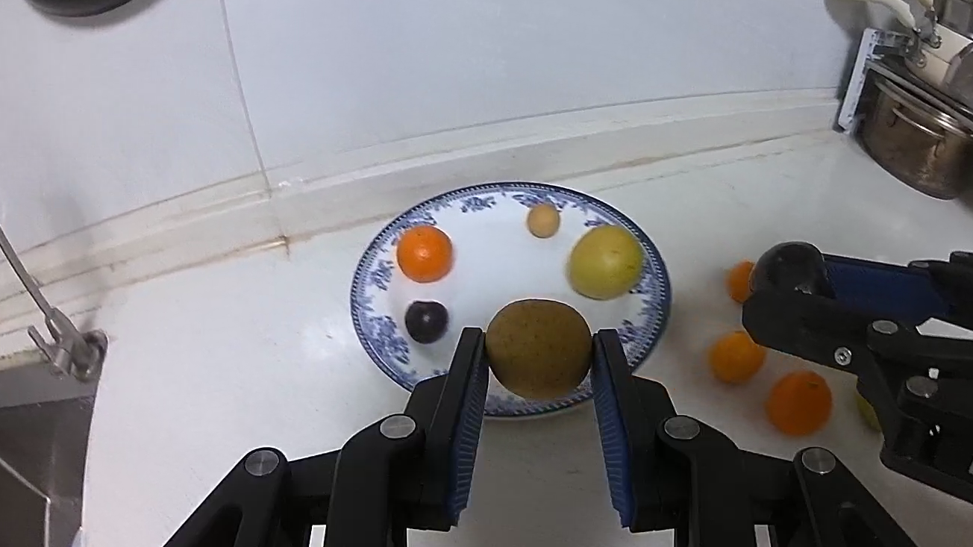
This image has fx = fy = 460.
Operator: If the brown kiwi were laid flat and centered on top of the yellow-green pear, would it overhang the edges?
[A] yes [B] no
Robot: B
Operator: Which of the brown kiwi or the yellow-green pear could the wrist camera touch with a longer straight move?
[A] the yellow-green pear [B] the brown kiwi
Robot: A
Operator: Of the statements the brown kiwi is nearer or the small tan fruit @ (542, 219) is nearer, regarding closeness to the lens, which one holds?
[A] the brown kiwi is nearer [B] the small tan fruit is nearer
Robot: A
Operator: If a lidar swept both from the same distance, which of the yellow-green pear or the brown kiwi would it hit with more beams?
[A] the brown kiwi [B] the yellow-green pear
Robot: B
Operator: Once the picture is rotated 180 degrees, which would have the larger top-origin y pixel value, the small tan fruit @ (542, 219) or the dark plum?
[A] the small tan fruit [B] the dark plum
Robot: A
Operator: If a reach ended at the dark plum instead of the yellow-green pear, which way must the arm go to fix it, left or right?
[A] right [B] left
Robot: A
